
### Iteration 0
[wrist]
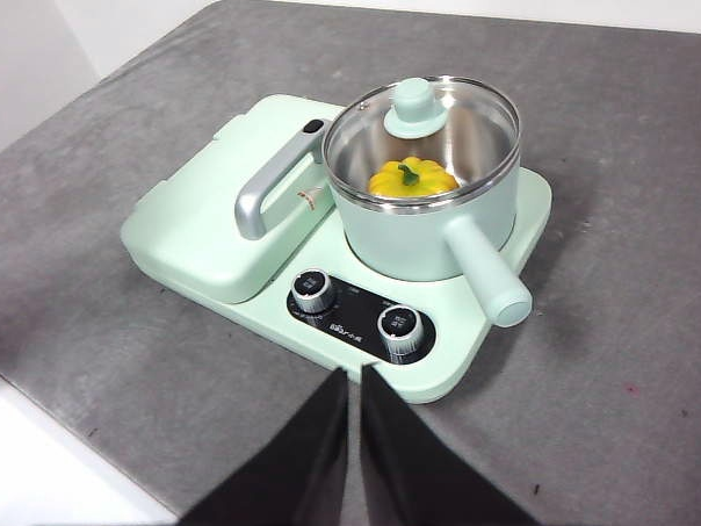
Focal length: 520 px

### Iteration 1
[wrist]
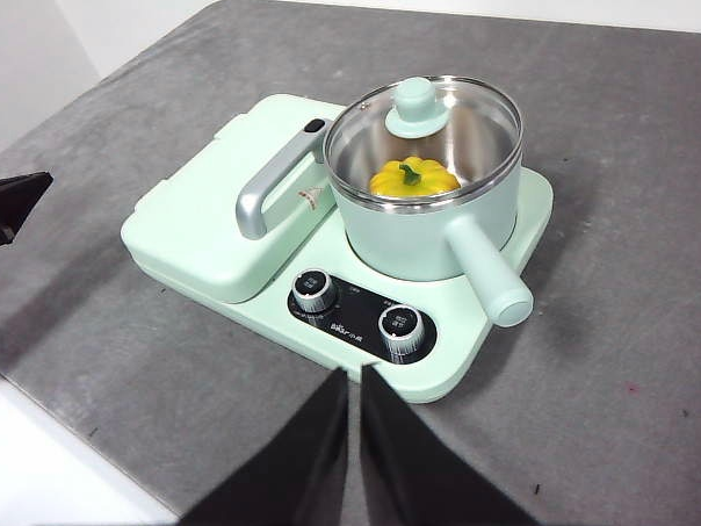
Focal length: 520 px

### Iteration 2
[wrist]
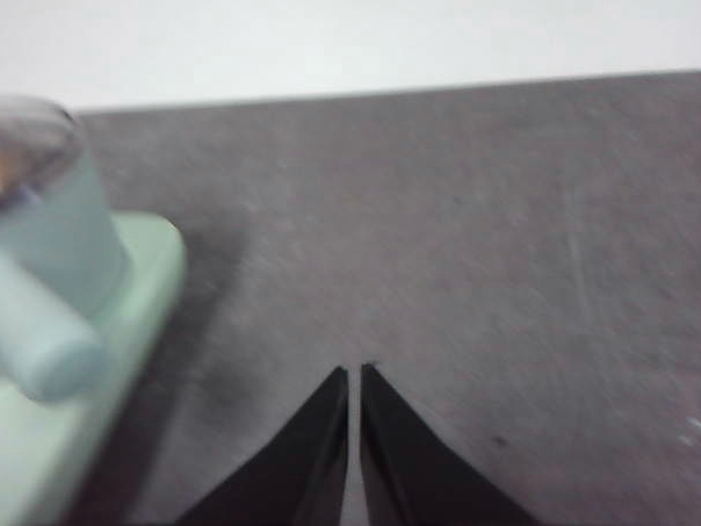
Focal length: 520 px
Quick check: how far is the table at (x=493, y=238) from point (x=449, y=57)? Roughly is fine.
Approximately 14 inches.
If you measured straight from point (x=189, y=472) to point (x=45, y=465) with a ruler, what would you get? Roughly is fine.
Approximately 3 inches.
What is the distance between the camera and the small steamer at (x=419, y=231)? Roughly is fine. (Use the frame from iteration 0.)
Approximately 15 inches.
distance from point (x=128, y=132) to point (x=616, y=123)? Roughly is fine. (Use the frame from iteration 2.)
Approximately 22 inches.
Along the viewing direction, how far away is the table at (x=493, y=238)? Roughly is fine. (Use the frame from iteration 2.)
Approximately 16 inches.
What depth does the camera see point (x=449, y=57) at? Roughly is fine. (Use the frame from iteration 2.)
Approximately 27 inches.
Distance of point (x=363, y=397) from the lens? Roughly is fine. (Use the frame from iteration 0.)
Approximately 4 inches.
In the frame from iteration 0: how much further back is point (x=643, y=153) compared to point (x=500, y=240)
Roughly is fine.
Approximately 5 inches.
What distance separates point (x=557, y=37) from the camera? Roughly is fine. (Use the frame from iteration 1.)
Approximately 29 inches.
